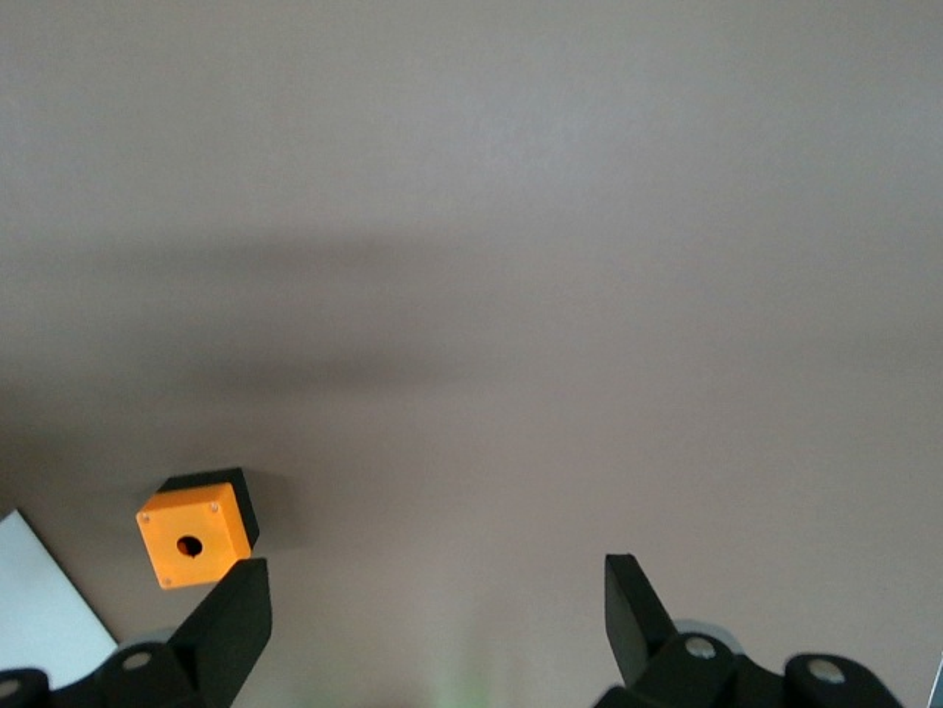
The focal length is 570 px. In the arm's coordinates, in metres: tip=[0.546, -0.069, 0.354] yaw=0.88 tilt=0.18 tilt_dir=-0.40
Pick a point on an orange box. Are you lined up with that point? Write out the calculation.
Orange box: pixel (192, 527)
Going straight down, the gripper lands at: (437, 309)
Offset right in the picture ≈ -0.215 m
Offset up in the picture ≈ -0.173 m
Picture right, in the arm's axes = (cos(yaw), sin(yaw)) = (cos(0.88), sin(0.88)) = (0.637, 0.771)
Picture up, in the arm's axes = (-sin(yaw), cos(yaw)) = (-0.771, 0.637)
Move = offset right × picture right + offset up × picture up = -0.215 × (0.637, 0.771) + (-0.173) × (-0.771, 0.637) = (-0.004, -0.276) m
New position = tip + move = (0.546, -0.069) + (-0.004, -0.276) = (0.542, -0.345) m
Distance to move = √((-0.004)² + (-0.276)²) = 0.276 m
Lined up (within 0.02 m)? 0.276 ≥ 0.02, so no
